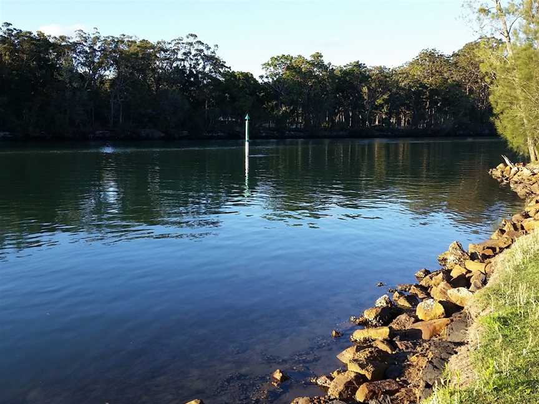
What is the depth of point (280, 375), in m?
9.43
